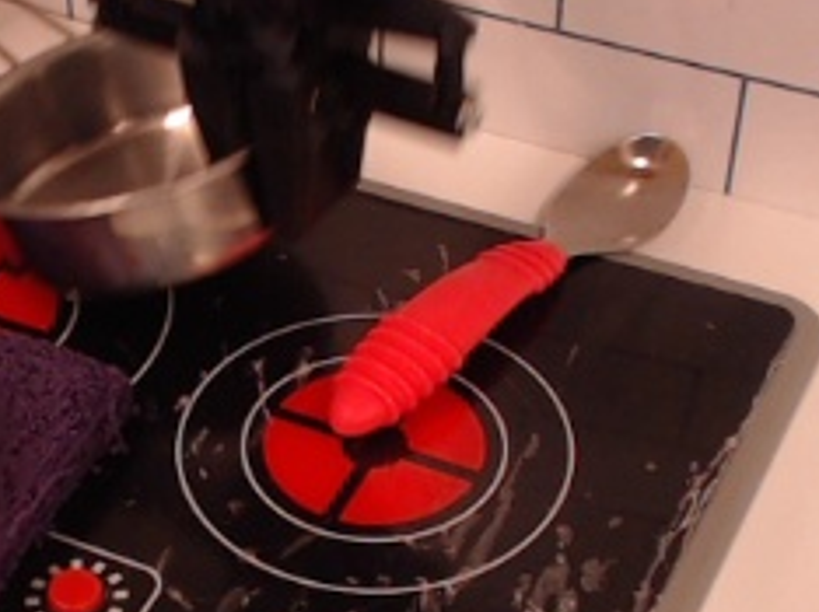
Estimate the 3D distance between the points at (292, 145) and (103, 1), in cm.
6.1
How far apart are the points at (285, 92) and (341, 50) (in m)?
0.015
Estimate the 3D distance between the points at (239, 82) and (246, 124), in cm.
1.2
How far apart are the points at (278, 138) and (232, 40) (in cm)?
2.4
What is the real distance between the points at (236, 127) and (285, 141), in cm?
1.7
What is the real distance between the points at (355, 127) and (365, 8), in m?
0.052
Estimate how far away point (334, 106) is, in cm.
47.0
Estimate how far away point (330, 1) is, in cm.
45.1
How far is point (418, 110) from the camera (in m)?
0.460
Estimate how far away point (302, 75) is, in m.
0.461
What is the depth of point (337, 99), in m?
0.470
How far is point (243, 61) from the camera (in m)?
0.480
